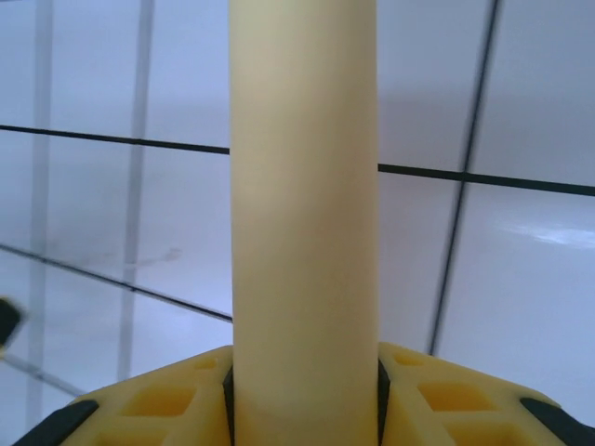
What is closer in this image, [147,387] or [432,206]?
[147,387]

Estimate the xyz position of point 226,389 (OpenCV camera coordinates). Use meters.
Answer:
(-0.014, 0.033, 0.074)

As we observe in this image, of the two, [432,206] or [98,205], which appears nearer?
[432,206]

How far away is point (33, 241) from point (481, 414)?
0.342m

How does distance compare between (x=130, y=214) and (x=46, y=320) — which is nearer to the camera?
(x=130, y=214)

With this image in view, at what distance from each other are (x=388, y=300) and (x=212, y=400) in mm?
134

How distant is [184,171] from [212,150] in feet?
0.080

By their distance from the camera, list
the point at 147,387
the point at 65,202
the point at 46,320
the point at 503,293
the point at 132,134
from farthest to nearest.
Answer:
1. the point at 46,320
2. the point at 65,202
3. the point at 132,134
4. the point at 503,293
5. the point at 147,387

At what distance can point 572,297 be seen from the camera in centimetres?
15.4

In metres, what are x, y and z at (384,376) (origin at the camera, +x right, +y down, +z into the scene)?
(0.018, 0.030, 0.074)

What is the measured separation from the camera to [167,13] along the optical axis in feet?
0.737

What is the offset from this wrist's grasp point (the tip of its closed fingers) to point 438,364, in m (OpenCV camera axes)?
(0.027, -0.006, -0.018)

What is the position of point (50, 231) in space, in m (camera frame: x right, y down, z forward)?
(-0.194, 0.004, 0.286)

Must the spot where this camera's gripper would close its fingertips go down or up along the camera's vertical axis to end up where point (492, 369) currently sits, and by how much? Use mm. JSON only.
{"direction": "down", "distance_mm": 31}

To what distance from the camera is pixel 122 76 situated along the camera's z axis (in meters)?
0.244

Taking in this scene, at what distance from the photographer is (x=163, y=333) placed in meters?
0.248

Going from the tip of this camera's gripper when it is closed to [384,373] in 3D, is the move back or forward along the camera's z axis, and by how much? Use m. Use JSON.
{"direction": "back", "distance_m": 0.019}

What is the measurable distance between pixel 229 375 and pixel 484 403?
0.049 meters

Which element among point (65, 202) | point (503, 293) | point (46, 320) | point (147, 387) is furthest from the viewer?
point (46, 320)

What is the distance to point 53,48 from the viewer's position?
0.880 ft

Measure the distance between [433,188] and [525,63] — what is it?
0.207 feet

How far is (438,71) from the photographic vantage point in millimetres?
167

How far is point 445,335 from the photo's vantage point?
17.5 cm

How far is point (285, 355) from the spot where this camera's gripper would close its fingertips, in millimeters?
37

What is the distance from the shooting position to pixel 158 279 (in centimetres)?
24.5

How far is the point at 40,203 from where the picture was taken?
288 millimetres

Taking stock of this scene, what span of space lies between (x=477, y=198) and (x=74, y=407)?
16.4 cm
